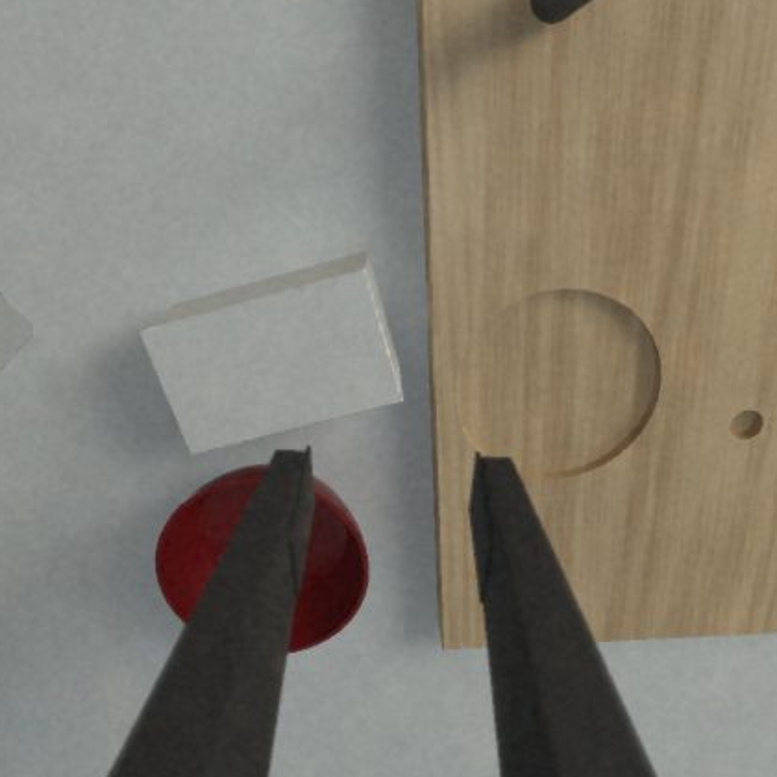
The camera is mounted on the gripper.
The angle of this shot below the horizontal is 67 deg.
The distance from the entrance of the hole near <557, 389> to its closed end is 0.3 centimetres.
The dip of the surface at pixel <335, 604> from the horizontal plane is 73 deg.
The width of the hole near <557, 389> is 5.0 centimetres.
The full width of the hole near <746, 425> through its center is 0.8 centimetres.
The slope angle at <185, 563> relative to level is 69 deg.
